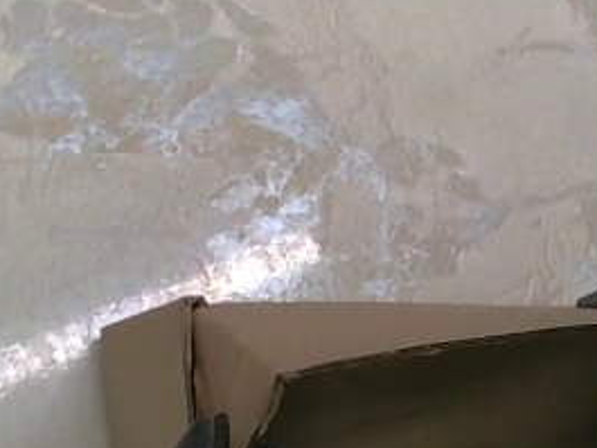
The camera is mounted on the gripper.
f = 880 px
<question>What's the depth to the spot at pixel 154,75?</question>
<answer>approximately 279 millimeters</answer>
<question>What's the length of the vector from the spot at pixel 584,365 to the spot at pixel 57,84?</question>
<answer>approximately 173 millimeters</answer>
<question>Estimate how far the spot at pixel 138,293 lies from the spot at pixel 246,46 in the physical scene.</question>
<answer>approximately 93 millimeters</answer>
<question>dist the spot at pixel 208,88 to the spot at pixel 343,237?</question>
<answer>approximately 64 millimeters</answer>
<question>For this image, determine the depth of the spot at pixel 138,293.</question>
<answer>approximately 255 millimeters</answer>
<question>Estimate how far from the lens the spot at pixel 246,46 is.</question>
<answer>approximately 295 millimeters</answer>
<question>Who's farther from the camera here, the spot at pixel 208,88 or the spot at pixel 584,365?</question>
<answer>the spot at pixel 208,88</answer>
